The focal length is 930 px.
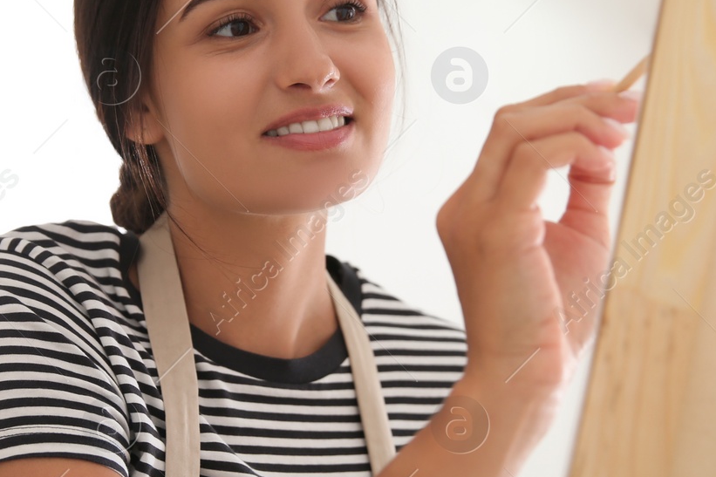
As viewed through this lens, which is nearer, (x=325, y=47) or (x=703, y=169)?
(x=703, y=169)

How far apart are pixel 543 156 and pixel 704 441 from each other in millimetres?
139

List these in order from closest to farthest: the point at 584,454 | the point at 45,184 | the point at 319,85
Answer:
the point at 584,454
the point at 319,85
the point at 45,184

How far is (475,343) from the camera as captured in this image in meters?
0.38

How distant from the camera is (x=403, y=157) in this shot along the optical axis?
1033 mm

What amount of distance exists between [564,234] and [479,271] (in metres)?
0.07

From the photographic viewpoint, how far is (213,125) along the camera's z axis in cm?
51

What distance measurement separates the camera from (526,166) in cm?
37

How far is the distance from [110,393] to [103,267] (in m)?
0.10

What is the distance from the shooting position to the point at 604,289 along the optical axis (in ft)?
1.29

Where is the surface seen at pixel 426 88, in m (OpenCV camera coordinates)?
(0.07, -0.16, 1.01)

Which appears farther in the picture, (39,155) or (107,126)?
(39,155)

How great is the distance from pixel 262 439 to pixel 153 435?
0.08 meters

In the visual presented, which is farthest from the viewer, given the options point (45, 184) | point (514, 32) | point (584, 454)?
point (45, 184)

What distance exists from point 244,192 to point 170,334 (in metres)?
0.09

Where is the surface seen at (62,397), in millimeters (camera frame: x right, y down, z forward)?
(-134, 72, 412)

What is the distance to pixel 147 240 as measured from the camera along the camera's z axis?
0.56 m

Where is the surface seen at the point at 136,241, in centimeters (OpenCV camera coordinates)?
(-14, 0, 56)

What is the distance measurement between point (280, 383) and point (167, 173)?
15 cm

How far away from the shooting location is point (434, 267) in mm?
1027

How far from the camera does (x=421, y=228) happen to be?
3.41ft

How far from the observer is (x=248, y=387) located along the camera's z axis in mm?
546

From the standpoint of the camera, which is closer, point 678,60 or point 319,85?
point 678,60
